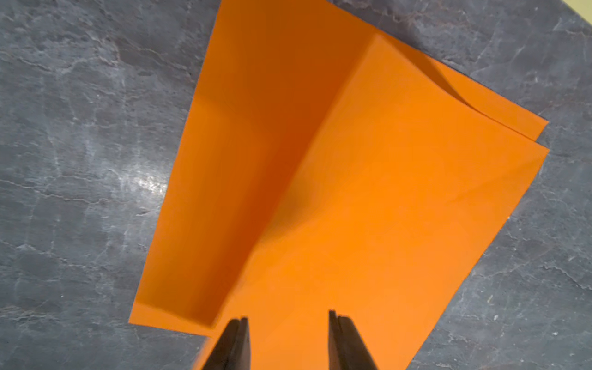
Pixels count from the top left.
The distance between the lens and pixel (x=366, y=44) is 143 millimetres.
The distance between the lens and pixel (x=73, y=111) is 130 millimetres.
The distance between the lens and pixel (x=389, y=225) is 191 millimetres.
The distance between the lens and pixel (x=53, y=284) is 163 millimetres.
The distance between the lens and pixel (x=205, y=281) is 181 millimetres.
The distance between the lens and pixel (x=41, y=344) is 177 millimetres.
